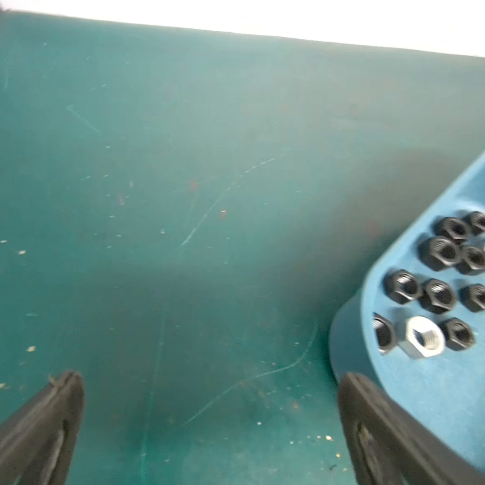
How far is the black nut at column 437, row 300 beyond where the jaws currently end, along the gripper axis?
About 3 inches.
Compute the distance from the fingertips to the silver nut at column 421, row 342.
About 6 inches.
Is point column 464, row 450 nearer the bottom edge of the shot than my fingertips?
Yes.
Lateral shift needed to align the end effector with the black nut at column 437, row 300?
6 inches to the right.
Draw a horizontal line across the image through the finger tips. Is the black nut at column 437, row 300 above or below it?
Above.
